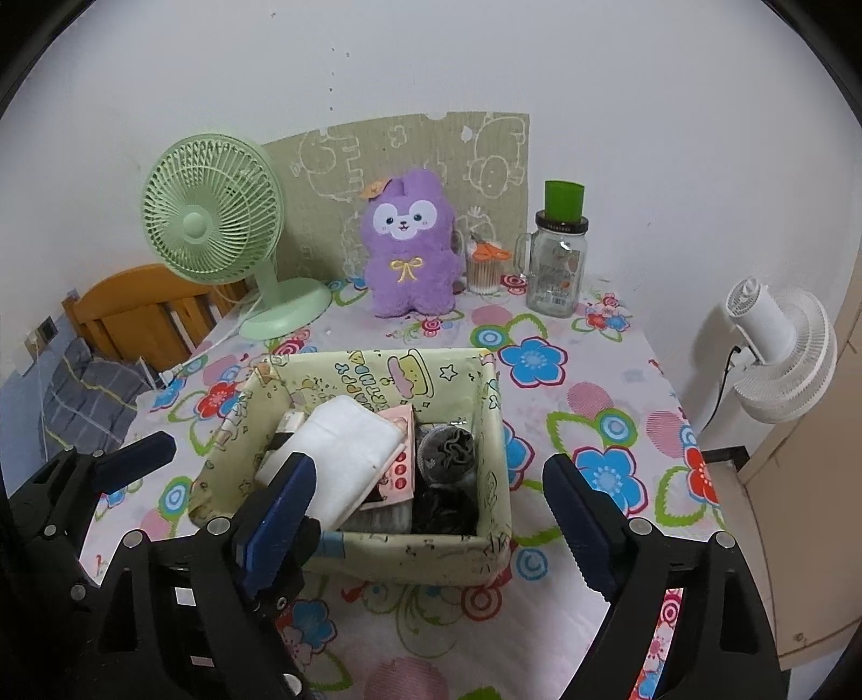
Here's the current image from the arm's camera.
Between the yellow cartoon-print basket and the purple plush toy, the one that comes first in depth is the yellow cartoon-print basket.
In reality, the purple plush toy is 12 centimeters wide.
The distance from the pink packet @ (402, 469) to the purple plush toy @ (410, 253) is 31 centimeters.
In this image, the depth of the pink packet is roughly 21 centimeters.
